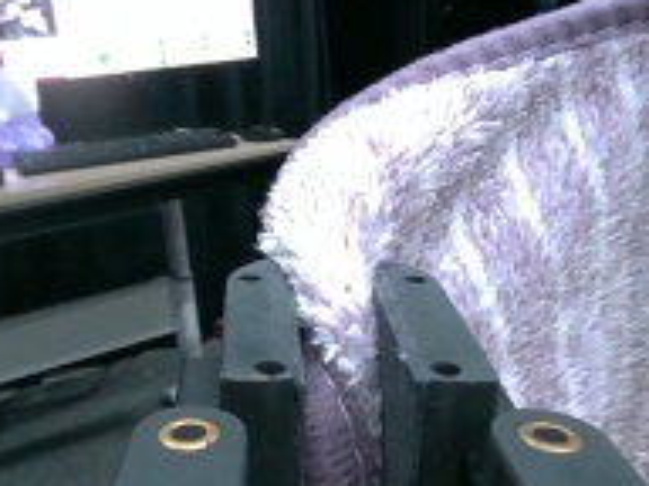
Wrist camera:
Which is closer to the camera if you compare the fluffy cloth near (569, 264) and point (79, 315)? the fluffy cloth near (569, 264)
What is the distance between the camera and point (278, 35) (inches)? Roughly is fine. 95 in
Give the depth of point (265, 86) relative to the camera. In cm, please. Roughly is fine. 241 cm
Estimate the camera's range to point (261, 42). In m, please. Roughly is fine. 1.80 m
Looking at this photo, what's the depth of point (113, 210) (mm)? 1167 mm
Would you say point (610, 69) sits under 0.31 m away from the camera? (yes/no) yes
